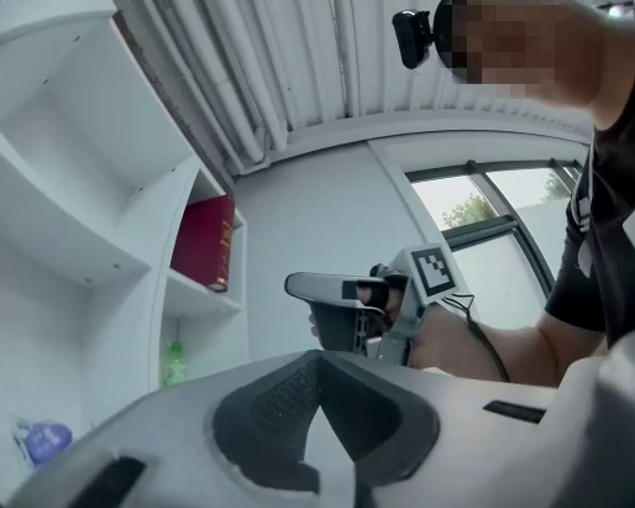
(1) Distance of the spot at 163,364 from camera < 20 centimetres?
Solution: No.
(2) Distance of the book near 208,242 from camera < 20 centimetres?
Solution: No.
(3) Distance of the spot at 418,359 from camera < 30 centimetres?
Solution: Yes.
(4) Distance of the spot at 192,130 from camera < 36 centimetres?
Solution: No.
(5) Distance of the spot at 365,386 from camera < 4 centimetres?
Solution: No.
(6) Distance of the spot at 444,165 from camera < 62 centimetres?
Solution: No.
